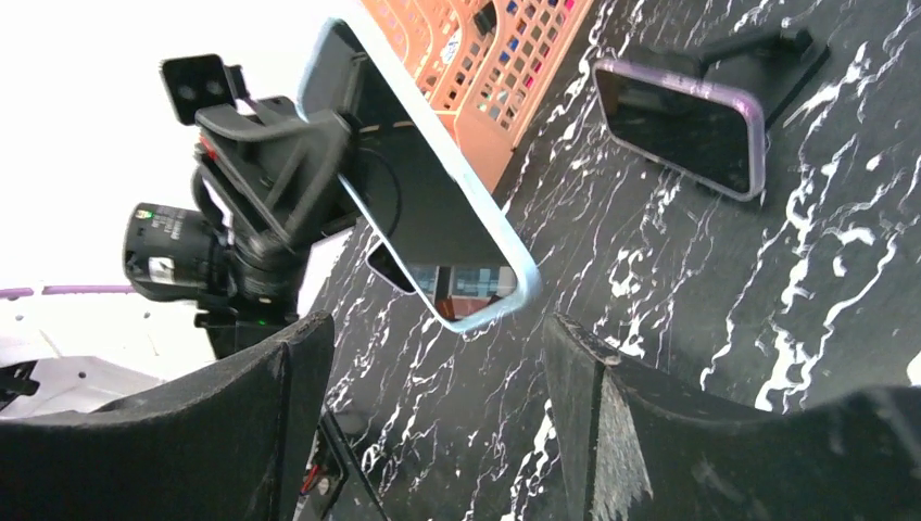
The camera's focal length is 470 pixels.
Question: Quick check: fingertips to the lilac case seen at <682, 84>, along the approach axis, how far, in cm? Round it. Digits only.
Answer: 20

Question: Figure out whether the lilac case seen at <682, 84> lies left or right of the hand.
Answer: right

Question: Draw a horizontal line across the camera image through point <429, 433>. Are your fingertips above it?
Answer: yes

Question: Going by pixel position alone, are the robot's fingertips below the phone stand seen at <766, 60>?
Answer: yes

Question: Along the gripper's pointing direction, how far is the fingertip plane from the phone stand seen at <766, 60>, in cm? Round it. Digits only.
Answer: 26

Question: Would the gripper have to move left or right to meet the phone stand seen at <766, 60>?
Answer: right

